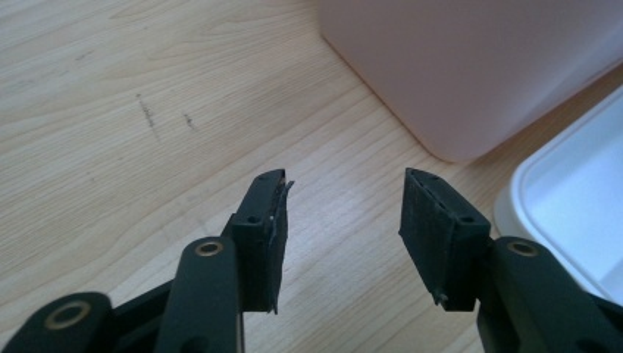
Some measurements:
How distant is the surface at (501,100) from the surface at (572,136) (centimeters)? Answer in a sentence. Between the surface at (572,136) and the surface at (501,100), the distance is 5.6 cm.
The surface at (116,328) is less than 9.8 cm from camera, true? yes
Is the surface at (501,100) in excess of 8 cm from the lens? yes
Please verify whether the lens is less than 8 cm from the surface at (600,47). no
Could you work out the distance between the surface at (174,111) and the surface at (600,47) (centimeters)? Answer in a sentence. Going straight from the surface at (174,111) to the surface at (600,47) covers 20.6 cm.
